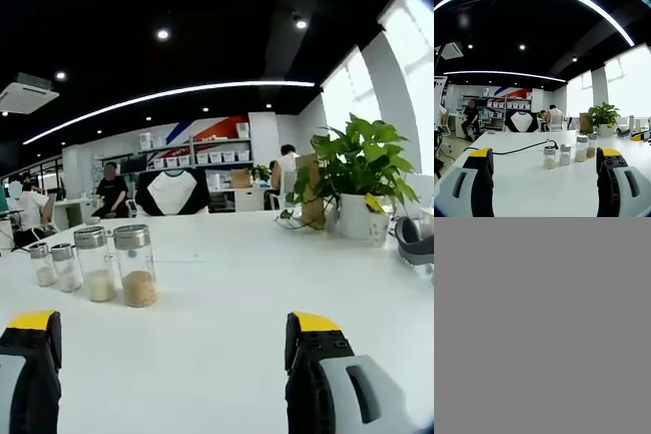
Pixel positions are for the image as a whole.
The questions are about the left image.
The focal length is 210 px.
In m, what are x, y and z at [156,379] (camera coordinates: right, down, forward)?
(-0.050, 0.162, 0.158)

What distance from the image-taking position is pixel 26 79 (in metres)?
1.428

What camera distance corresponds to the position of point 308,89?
3.624 m

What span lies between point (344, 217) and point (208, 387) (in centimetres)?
57.5

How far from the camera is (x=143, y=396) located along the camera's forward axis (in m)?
0.133

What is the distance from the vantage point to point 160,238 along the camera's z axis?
26.91 inches

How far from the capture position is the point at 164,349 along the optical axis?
0.205 metres

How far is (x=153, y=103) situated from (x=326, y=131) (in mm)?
3852

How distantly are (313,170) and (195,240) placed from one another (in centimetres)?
44.7

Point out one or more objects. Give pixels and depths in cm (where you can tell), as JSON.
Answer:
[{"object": "white table", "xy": [235, 310], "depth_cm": 28.3}, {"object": "potted plant", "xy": [361, 175]}]

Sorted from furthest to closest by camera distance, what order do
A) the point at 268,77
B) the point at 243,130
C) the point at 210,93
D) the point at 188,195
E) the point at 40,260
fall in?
the point at 243,130
the point at 210,93
the point at 268,77
the point at 188,195
the point at 40,260

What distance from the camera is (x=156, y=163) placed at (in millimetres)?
5179

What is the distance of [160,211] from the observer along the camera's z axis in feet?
4.140

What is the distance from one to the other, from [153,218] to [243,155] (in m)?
4.224

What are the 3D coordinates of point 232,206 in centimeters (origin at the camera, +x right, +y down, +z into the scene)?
(29.8, -19.6, 415.2)

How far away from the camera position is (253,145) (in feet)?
16.043

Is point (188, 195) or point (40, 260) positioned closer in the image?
point (40, 260)

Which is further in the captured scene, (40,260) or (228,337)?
(40,260)
